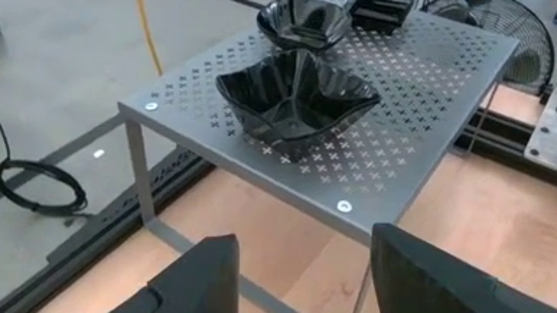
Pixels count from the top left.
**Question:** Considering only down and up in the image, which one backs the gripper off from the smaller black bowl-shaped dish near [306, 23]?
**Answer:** Down

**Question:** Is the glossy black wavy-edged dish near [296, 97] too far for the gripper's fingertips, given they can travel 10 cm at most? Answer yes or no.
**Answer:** Yes

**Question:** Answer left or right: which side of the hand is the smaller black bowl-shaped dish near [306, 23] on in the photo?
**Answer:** Right

